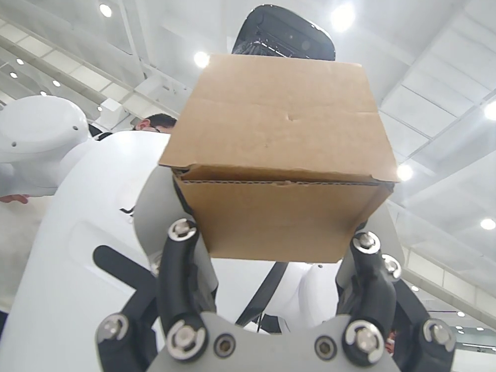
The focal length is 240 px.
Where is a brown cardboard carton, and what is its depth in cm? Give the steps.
Pixel: (279, 152)
Edges: (164, 152), (396, 166)
Span in pixels = √((396 − 164)² + (166 − 152)²) = 232 px
Real span ≈ 8.1 cm
Distance = focal length × real span ÷ span in pixels = 240 × 8.1 ÷ 232 = 8.4 cm
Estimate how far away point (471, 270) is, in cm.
493.9
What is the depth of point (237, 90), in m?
0.104
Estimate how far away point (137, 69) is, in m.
5.634
